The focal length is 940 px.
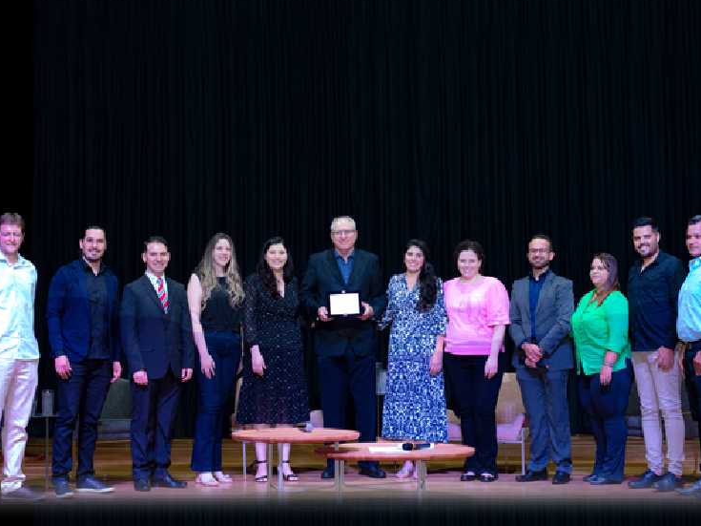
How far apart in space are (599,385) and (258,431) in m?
2.10

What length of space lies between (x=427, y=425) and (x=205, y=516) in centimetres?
196

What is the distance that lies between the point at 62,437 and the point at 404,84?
19.4 feet

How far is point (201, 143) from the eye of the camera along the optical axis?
33.4ft

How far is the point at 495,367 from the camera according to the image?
19.5 feet

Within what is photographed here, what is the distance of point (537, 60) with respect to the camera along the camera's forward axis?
9944 millimetres

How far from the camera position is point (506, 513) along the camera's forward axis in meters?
4.48

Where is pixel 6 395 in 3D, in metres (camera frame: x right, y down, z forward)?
(-1.97, 0.76, 5.36)

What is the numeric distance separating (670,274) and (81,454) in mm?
3619

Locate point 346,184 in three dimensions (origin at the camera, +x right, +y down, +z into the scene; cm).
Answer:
(-4, -84, 1007)

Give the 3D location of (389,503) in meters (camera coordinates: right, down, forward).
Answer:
(0.20, 1.24, 4.82)

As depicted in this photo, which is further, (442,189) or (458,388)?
(442,189)

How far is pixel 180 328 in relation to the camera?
5766 mm

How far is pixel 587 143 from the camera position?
9.88 meters

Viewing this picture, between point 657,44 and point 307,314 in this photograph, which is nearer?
point 307,314

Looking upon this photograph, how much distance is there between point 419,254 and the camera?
608 centimetres

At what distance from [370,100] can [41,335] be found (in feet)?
14.2

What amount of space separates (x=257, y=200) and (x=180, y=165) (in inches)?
36.3

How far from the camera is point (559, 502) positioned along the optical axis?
4828mm

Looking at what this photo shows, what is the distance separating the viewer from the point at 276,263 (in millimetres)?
5959
